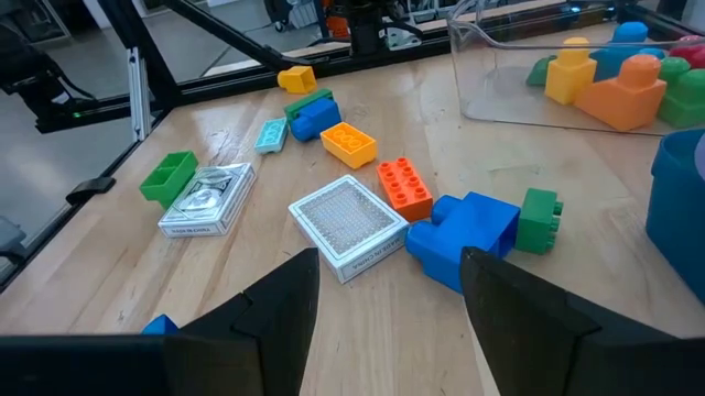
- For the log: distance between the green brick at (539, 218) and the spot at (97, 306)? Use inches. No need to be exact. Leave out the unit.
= 14
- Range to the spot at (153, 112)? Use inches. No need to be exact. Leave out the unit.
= 24
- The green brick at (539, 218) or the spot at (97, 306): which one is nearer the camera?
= green brick at (539, 218)
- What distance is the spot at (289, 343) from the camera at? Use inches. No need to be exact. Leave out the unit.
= 3
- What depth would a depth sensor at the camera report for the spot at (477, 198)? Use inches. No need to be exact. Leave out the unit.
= 10
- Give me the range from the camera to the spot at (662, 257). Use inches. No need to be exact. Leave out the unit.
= 9
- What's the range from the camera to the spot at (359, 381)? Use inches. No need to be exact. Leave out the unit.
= 8
